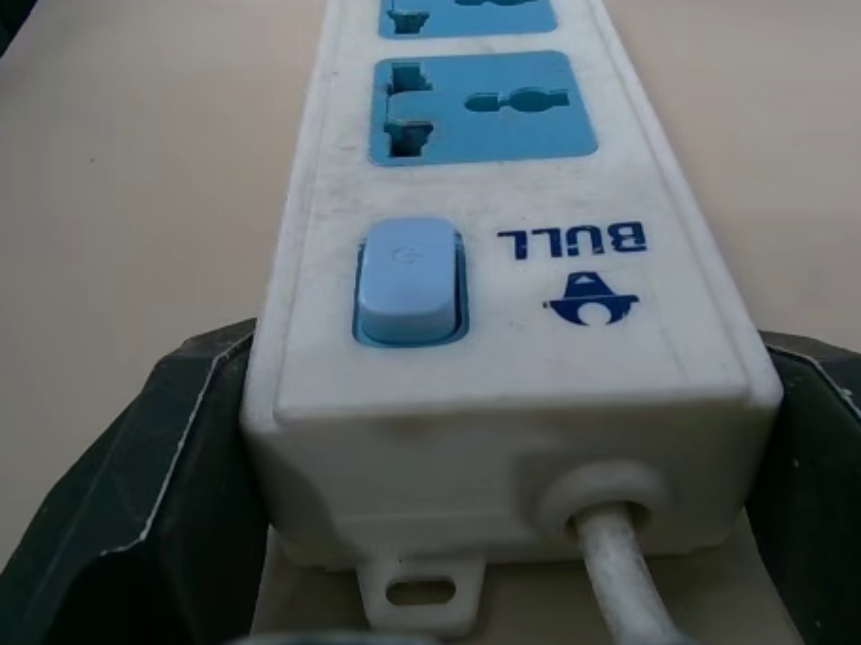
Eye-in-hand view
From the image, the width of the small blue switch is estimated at 0.010 metres.
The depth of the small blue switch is 0.076 metres.
